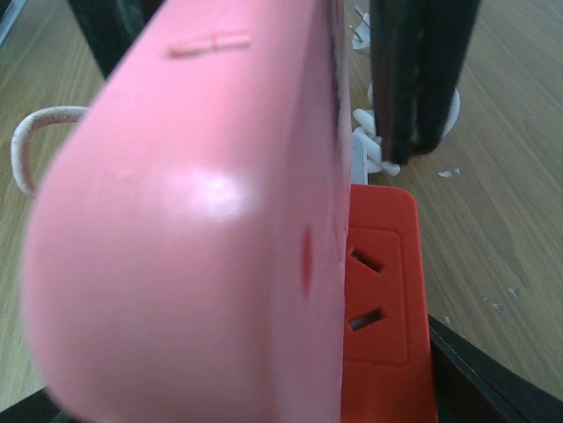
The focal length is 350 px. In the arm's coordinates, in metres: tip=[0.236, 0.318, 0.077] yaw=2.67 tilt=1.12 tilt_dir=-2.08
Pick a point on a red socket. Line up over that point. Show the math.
Red socket: pixel (383, 291)
Where the gripper would land: (273, 382)
Gap right in the image ≈ 0.019 m
Gap up in the image ≈ 0.000 m
Image right, in the arm's axes = (cos(yaw), sin(yaw)) = (cos(2.67), sin(2.67)) = (-0.891, 0.454)
Image up, in the arm's axes = (-sin(yaw), cos(yaw)) = (-0.454, -0.891)
Move = gap right × image right + gap up × image up = 0.019 × (-0.891, 0.454) + 0.000 × (-0.454, -0.891) = (-0.017, 0.009) m
Target = tip + move = (0.236, 0.318) + (-0.017, 0.009) = (0.219, 0.327) m
Distance to move = √((-0.017)² + 0.009²) = 0.019 m
Lined up already (within 0.02 m)? 0.019 < 0.02, so yes
